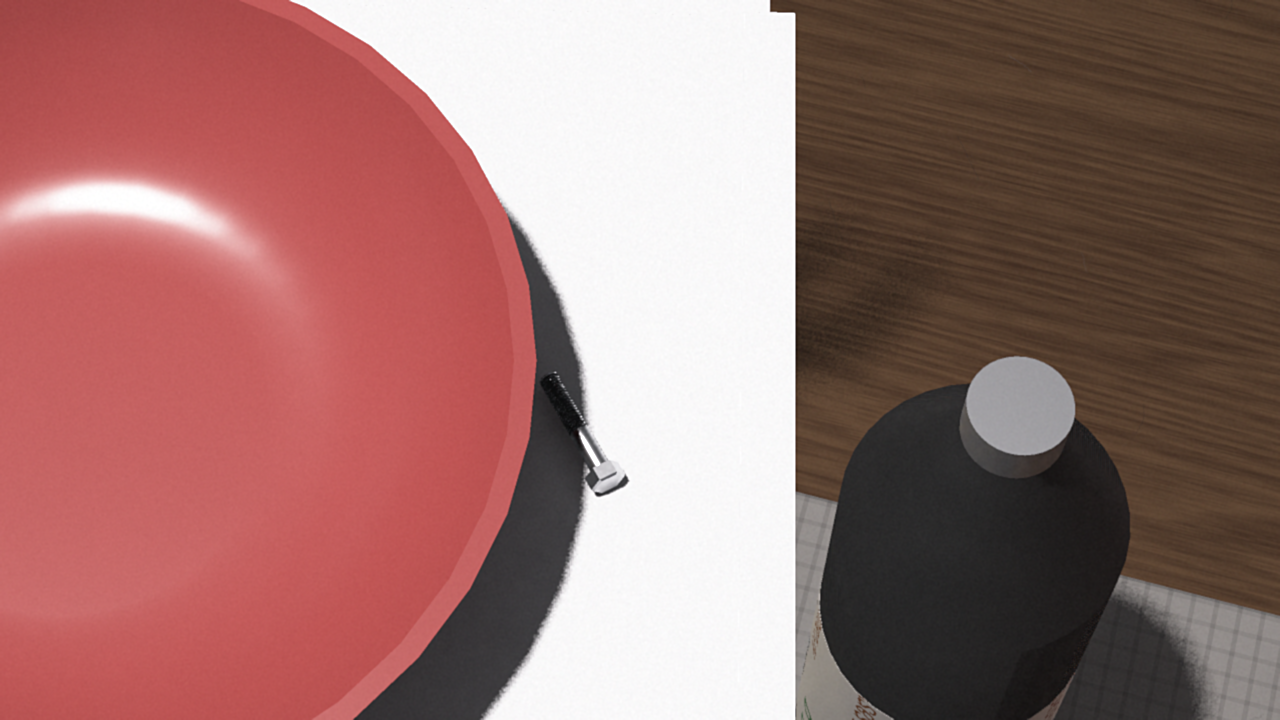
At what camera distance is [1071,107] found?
2227mm

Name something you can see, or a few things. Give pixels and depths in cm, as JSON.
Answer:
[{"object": "bottle", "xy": [967, 556], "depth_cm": 80.2}]

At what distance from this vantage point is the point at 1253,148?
87.13 inches

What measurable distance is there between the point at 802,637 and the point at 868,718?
6.56 inches

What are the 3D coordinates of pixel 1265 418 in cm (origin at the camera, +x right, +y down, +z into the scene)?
(47.3, 4.4, 211.0)

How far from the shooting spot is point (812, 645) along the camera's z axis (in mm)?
937

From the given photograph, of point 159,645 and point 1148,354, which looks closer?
point 159,645

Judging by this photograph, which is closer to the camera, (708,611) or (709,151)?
(708,611)

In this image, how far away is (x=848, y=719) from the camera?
922 millimetres

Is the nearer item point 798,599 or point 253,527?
point 253,527

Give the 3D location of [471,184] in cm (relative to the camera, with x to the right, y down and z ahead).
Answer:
(-2.3, -2.4, 38.6)

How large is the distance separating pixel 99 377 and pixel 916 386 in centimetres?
174.5

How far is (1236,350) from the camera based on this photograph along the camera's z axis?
2.135m

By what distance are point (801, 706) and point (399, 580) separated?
0.630m

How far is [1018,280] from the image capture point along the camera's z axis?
2.158m

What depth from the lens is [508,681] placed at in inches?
15.03

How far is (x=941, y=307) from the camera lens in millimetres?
2147

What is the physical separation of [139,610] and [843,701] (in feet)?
1.826
